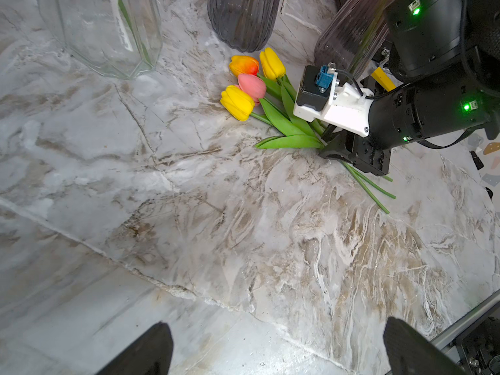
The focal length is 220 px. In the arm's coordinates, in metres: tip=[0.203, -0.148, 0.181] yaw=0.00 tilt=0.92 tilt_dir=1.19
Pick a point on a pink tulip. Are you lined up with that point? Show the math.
Pink tulip: at (252, 86)
Spot straight below the gripper: (210, 311)
Gap right in the image ≈ 0.022 m
Gap up in the image ≈ 0.262 m
Image right, in the arm's axes = (cos(yaw), sin(yaw)) = (cos(0.00), sin(0.00)) = (1.000, 0.000)
Image up, in the arm's axes = (-sin(yaw), cos(yaw)) = (0.000, 1.000)
Move = gap right × image right + gap up × image up = 0.022 × (1.000, 0.000) + 0.262 × (0.000, 1.000) = (0.022, 0.262) m
Goal = tip + move = (0.203, -0.148) + (0.022, 0.262) = (0.225, 0.114) m
Length of the move = √(0.022² + 0.262²) = 0.263 m
Lined up (within 0.02 m)? 0.263 ≥ 0.02, so no
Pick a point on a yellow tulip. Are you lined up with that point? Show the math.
Yellow tulip: at (239, 103)
Spot straight below the gripper: (210, 311)
Gap right in the image ≈ 0.007 m
Gap up in the image ≈ 0.234 m
Image right, in the arm's axes = (cos(yaw), sin(yaw)) = (cos(0.00), sin(0.00)) = (1.000, 0.000)
Image up, in the arm's axes = (-sin(yaw), cos(yaw)) = (0.000, 1.000)
Move = gap right × image right + gap up × image up = 0.007 × (1.000, 0.000) + 0.234 × (0.000, 1.000) = (0.007, 0.234) m
Goal = tip + move = (0.203, -0.148) + (0.007, 0.234) = (0.210, 0.086) m
Length of the move = √(0.007² + 0.234²) = 0.234 m
Lined up (within 0.02 m)? 0.234 ≥ 0.02, so no
